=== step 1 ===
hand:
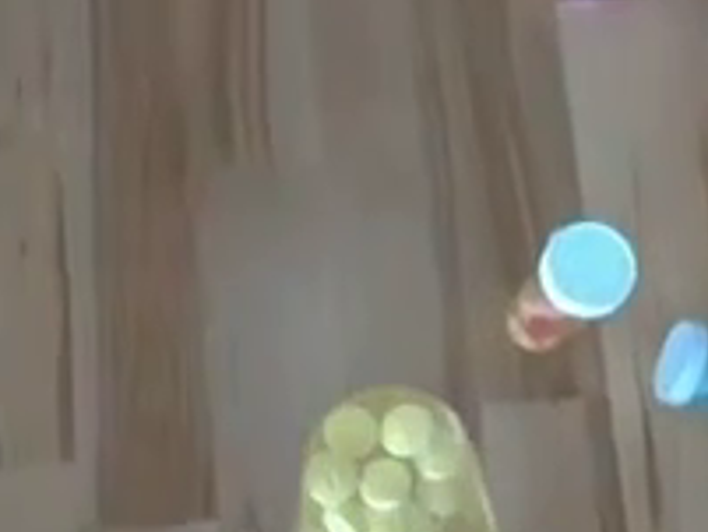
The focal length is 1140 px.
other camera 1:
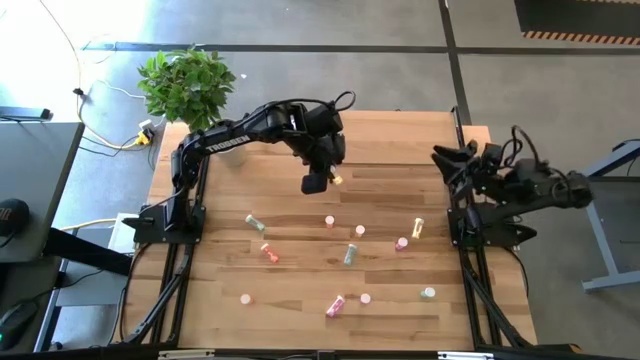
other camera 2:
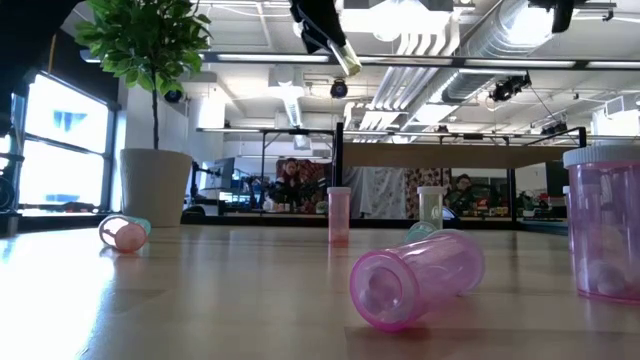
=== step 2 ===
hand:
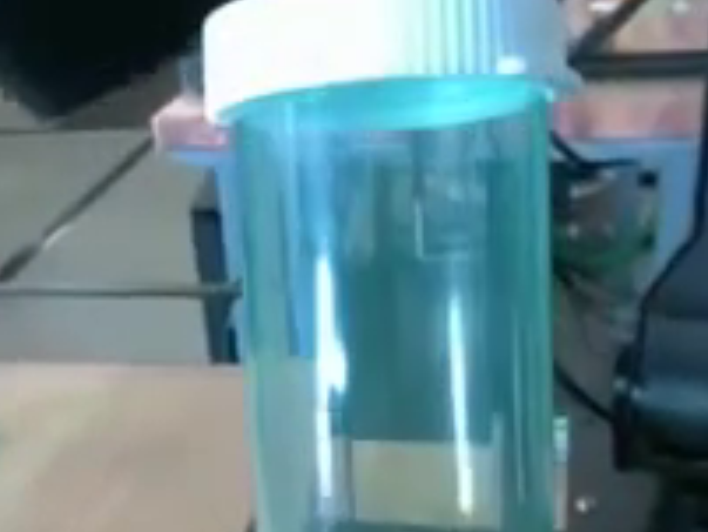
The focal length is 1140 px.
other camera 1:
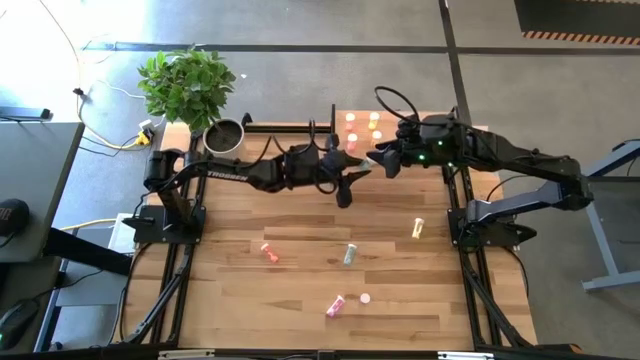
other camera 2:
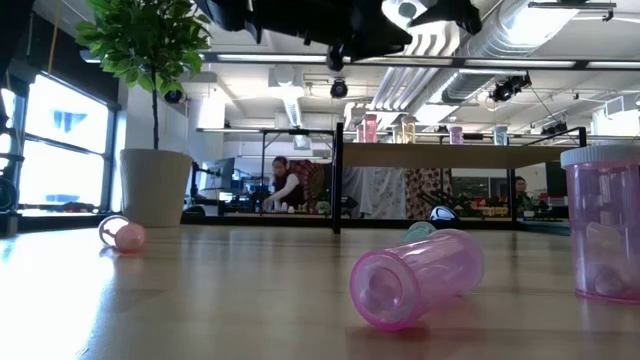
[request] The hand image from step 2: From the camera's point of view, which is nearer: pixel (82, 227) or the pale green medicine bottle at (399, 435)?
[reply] the pale green medicine bottle at (399, 435)
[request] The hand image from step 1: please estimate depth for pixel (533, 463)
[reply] 37.1 cm
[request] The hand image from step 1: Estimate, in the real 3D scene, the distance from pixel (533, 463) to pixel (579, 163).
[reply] 10.6 cm
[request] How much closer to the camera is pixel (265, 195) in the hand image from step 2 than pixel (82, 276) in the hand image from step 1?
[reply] 28.5 cm
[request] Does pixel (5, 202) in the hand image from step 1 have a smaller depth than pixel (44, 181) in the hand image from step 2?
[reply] yes
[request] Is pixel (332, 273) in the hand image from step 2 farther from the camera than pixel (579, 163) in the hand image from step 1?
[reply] no
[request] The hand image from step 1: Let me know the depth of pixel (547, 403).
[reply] 37.8 cm
